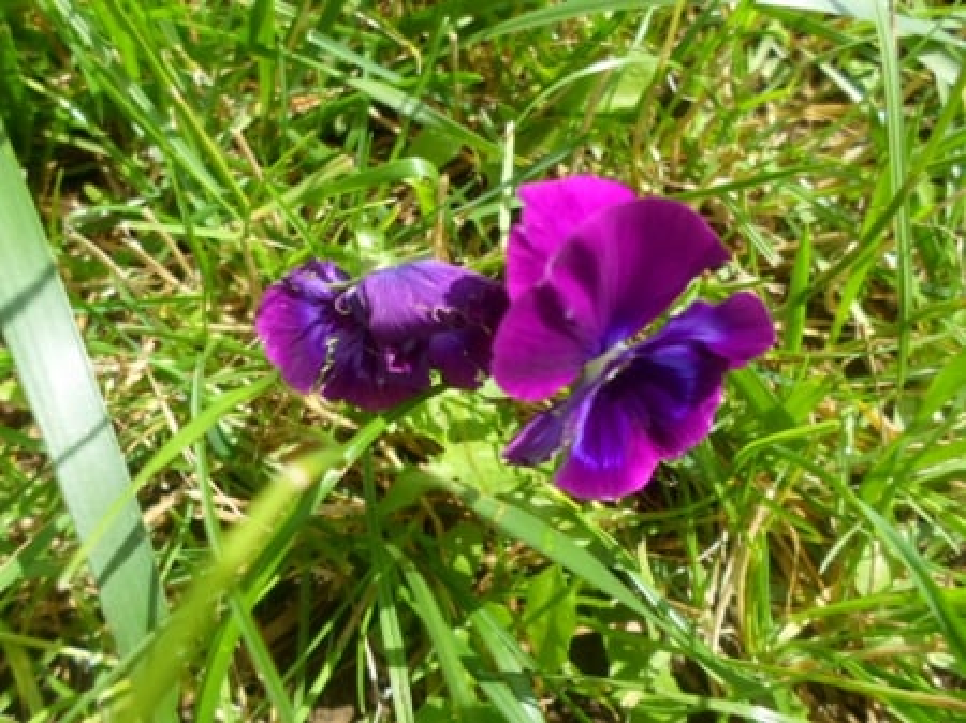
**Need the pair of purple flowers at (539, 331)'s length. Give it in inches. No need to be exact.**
4 inches

